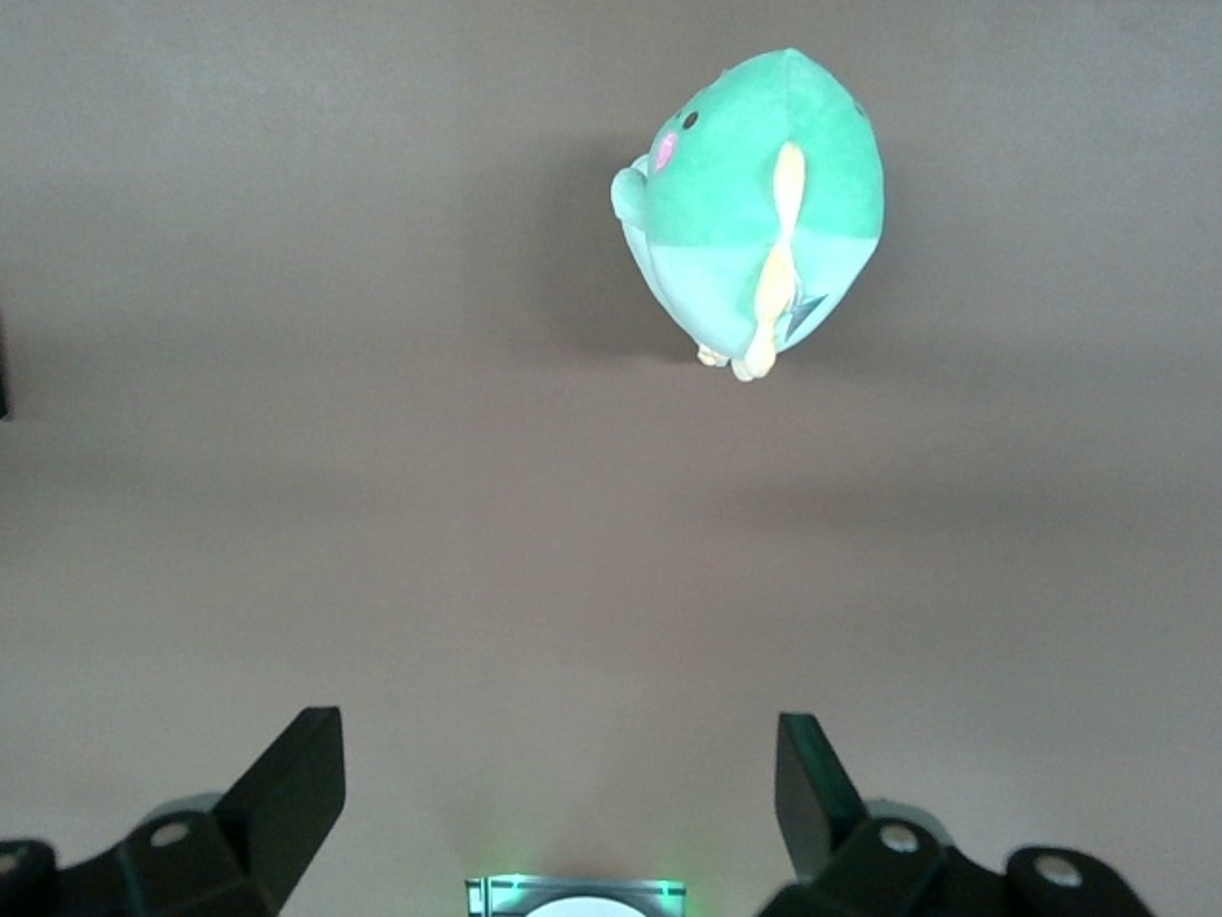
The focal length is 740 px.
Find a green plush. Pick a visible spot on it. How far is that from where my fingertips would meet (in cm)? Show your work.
Where the fingertips would meet: pixel (567, 730), depth: about 16.4 cm
Green plush: pixel (753, 203), depth: about 28.8 cm
Ahead = object depth - fingertip depth = 28.8 - 16.4 = 12.4 cm
Right of the fingertips: about 6.5 cm
Down from the fingertips: about -16.1 cm
Total distance = sqrt(ahead^2 + right^2 + down^2) = sqrt(12.4^2 + 6.5^2 + (-16.1)^2) = 21.3 cm
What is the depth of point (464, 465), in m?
0.518
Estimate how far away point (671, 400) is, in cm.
50.0
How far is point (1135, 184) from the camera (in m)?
0.448
